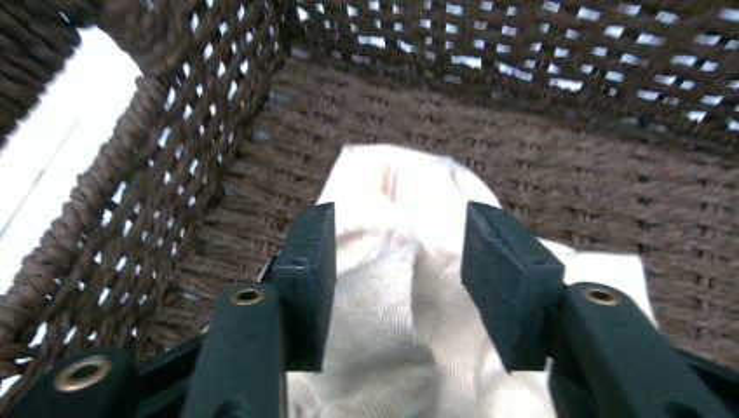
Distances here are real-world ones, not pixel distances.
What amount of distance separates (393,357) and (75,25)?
0.11m

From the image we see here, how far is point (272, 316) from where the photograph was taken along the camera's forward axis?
0.07m

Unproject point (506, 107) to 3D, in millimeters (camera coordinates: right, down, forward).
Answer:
(68, -50, 184)

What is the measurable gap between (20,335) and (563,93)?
221 millimetres

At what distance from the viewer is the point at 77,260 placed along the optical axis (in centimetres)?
10.4

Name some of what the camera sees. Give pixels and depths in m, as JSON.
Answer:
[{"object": "cream sock", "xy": [393, 288], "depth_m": 0.101}]

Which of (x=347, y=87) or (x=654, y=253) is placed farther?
(x=347, y=87)

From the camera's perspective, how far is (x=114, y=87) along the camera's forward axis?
0.687 feet

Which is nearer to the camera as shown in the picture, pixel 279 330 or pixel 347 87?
pixel 279 330

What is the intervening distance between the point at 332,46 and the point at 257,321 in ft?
0.57

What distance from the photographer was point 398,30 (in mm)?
183

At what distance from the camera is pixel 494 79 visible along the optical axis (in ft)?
0.62

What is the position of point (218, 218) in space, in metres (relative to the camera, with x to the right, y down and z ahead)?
(-0.066, 0.004, 0.167)

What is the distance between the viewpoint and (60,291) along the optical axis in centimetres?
10.1

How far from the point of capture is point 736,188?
6.40 inches

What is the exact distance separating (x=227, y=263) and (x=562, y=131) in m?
0.16

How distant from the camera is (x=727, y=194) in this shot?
0.16 m
